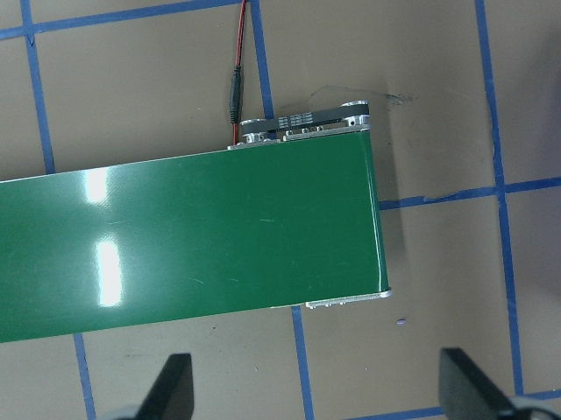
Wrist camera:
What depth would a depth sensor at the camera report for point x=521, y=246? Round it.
It's about 44cm away.
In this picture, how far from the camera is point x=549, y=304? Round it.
Its depth is about 45cm.
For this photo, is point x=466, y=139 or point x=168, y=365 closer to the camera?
It's point x=168, y=365.
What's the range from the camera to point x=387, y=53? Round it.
Roughly 43cm from the viewpoint.
